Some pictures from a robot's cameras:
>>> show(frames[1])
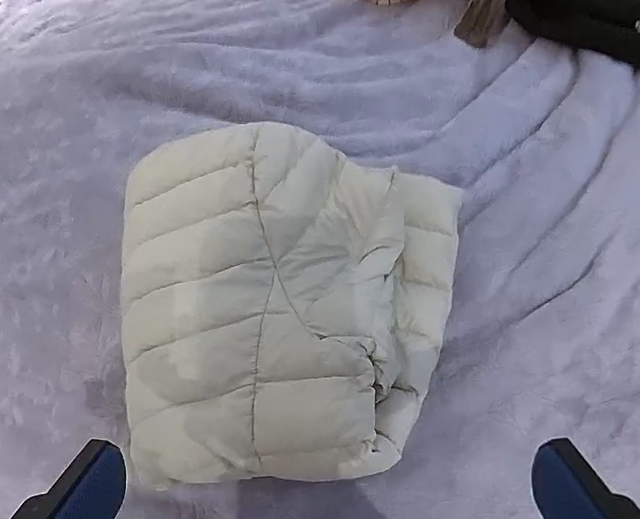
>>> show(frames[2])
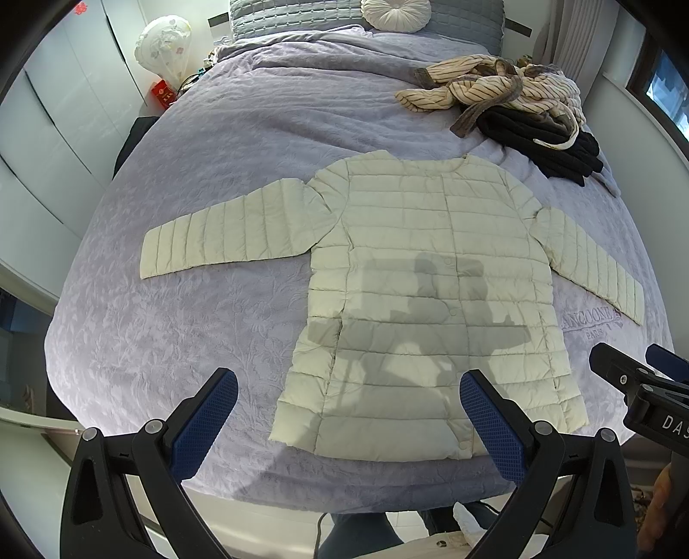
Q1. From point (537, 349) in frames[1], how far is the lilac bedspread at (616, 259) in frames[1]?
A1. My estimate is 97 millimeters.

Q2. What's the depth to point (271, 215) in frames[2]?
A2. 428 millimeters or so.

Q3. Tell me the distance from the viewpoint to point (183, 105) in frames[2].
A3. Point (183, 105) in frames[2] sits about 713 millimeters away.

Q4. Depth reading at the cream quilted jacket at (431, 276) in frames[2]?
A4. Its depth is about 367 millimeters.

